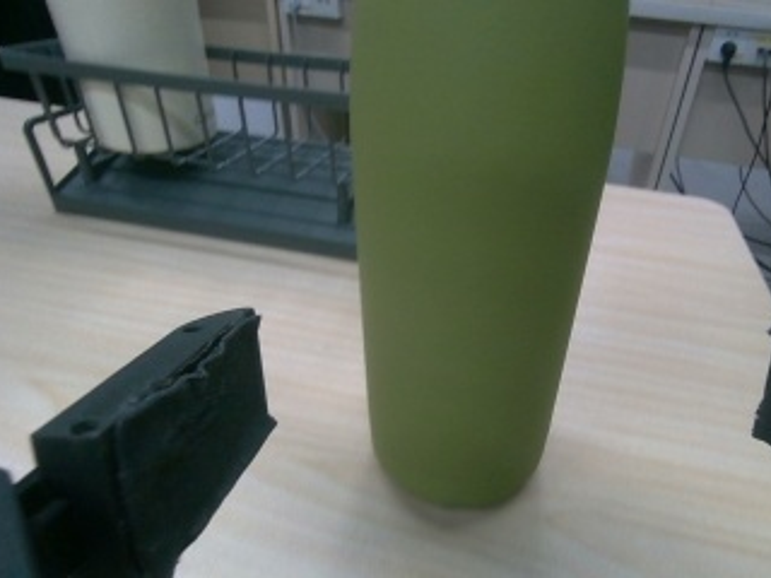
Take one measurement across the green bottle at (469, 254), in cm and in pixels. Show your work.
Actual size ≈ 6.5 cm
Opposite edges: (357, 254), (586, 254)
Size in the image = 586 - 357 = 229 px
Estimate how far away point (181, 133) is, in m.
0.341
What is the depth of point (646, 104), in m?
1.476
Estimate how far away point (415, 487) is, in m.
0.190
